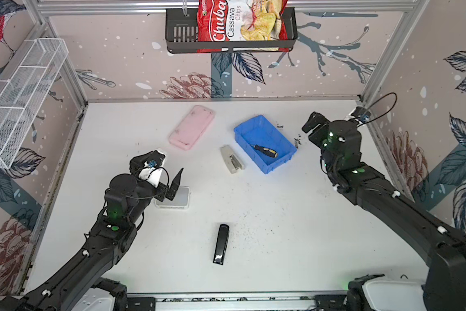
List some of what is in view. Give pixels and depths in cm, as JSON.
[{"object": "black yellow handled screwdriver", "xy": [271, 152], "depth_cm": 103.6}, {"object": "pink phone case", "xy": [185, 135], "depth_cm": 109.9}, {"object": "grey small stapler", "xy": [233, 164], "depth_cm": 100.2}, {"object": "white wire mesh shelf", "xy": [0, 135], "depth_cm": 72.5}, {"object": "black stapler", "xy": [219, 255], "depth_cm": 80.8}, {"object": "red cassava chips bag", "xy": [223, 16], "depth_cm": 89.1}]
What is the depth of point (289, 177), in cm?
101.7
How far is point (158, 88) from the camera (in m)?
1.238
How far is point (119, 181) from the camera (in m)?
0.640
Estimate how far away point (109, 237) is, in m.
0.606
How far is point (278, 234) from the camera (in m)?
0.885
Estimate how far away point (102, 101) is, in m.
1.258
